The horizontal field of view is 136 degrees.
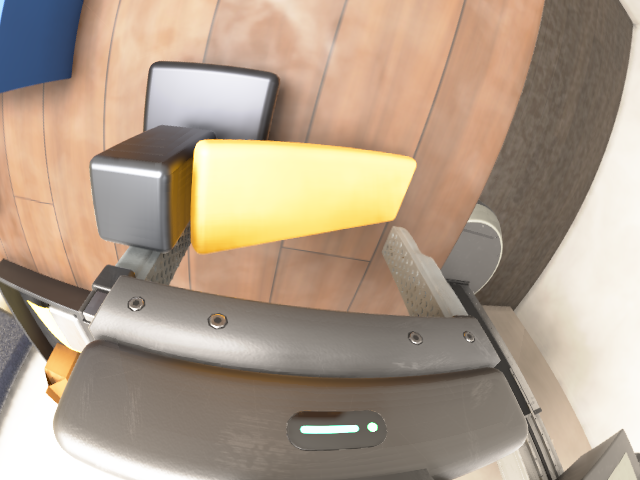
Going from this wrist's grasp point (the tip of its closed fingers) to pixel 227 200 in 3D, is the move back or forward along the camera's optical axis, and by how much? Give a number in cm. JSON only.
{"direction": "back", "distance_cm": 6.1}

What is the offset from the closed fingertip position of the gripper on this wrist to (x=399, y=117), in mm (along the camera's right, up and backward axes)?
(68, 76, -18)

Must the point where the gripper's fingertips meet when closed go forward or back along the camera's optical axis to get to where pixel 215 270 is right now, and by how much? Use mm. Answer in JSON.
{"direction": "forward", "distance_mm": 77}

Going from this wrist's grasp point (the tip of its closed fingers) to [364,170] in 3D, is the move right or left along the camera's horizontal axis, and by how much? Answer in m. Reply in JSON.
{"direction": "right", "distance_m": 0.034}

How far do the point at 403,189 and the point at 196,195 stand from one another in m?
0.122

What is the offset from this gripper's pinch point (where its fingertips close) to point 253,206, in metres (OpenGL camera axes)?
(-0.013, 0.003, 0.052)

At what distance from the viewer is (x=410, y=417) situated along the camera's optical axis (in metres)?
0.045

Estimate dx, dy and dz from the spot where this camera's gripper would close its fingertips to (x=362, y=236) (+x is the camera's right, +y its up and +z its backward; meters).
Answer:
(0.048, -0.007, -0.070)

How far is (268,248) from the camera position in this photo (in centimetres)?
22.0

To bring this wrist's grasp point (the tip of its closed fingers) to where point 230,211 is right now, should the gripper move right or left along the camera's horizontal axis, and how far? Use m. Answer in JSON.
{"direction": "left", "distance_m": 0.021}

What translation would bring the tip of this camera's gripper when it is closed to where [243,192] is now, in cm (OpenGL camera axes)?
(-1.5, 0.8, 5.8)

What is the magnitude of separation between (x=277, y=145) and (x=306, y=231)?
4.6 centimetres

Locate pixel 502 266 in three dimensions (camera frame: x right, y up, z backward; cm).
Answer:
(113.3, -16.5, -140.1)

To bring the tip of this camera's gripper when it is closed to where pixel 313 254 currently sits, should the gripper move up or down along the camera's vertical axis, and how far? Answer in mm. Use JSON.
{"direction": "down", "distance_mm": 22}

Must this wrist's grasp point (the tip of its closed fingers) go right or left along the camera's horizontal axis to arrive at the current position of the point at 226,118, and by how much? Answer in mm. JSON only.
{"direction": "left", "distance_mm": 39}

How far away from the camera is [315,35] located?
0.445 ft

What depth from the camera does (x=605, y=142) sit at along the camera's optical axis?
0.952m

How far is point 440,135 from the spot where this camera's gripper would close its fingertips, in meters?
0.126

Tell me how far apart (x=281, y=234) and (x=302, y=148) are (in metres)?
0.039

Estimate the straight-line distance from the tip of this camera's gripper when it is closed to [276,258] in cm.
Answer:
8.3
